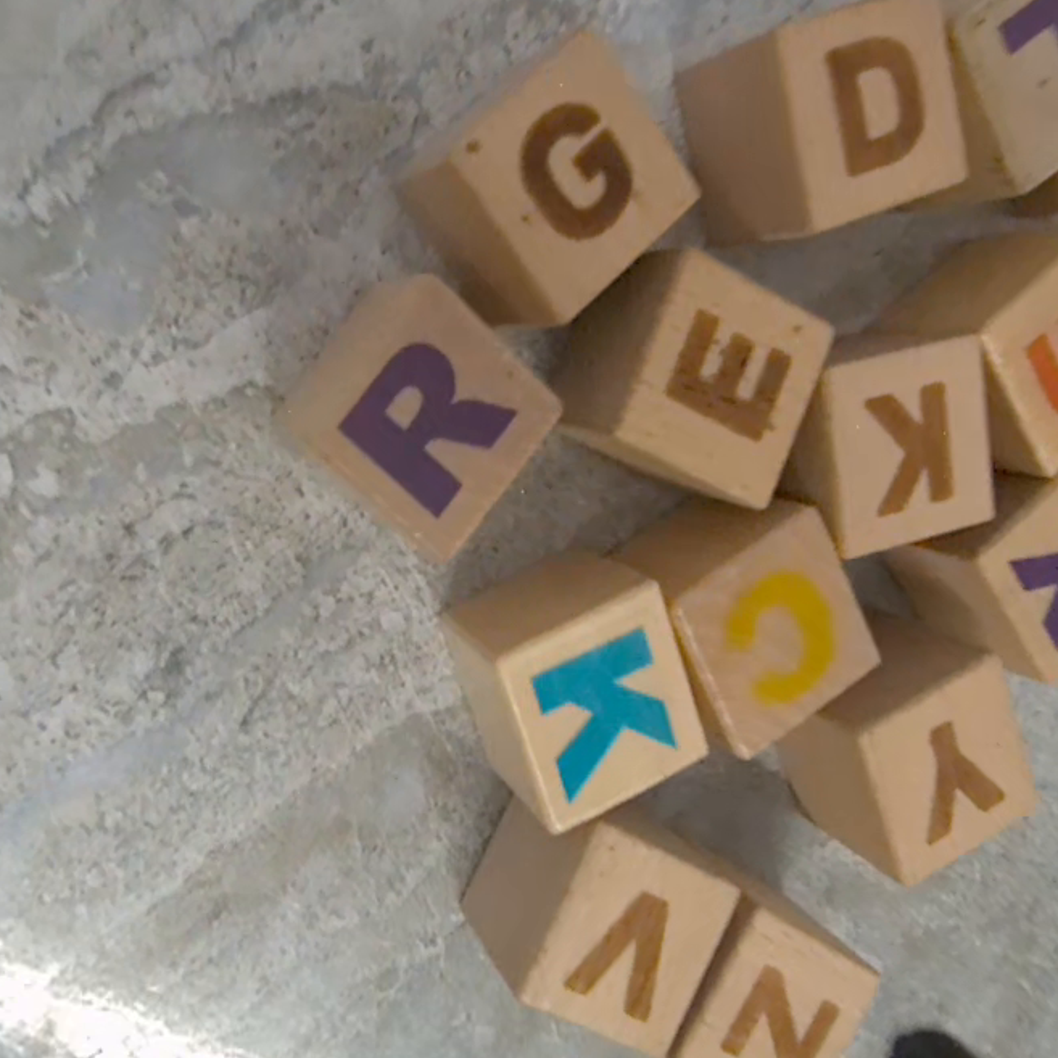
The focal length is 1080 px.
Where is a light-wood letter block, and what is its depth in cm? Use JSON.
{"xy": [557, 184], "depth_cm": 15.8}
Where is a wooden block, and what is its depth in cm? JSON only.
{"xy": [686, 379], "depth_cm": 16.6}
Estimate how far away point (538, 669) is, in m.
0.165
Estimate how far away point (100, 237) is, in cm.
17.2
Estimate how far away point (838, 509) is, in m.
0.175
